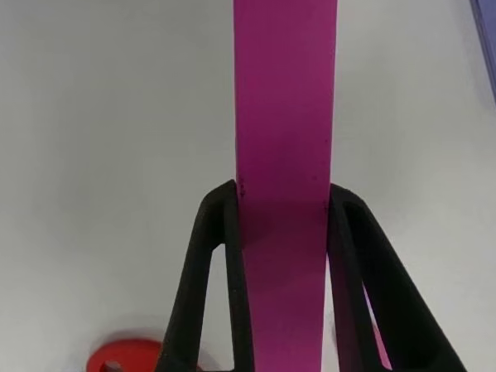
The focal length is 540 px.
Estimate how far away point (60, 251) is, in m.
0.212
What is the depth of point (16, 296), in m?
0.216
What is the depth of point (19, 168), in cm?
20.7
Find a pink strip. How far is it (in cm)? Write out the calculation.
Position in the image: (284, 137)
Endpoints: (236, 183), (329, 183)
Apparent size = 329 − 236 = 93 px
Real size ≈ 2.1 cm
Distance from the camera = focal length × real size ÷ apparent size = 540 × 2.1 ÷ 93 = 12.2 cm
